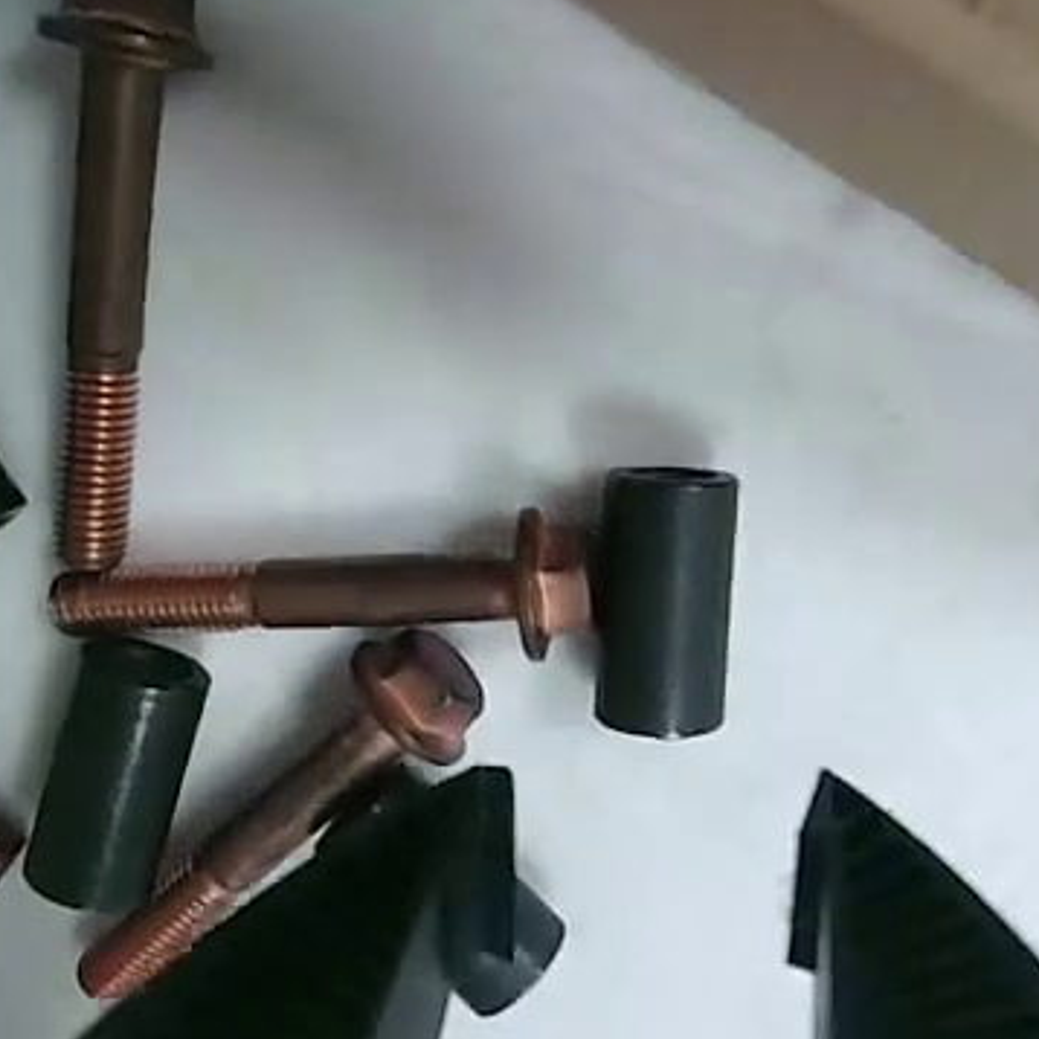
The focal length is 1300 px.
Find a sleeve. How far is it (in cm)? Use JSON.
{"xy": [668, 599], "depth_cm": 16.9}
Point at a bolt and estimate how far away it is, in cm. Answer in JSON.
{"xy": [314, 593], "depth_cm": 17.4}
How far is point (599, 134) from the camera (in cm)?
17.5
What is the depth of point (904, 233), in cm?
17.8
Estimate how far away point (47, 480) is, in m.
0.181
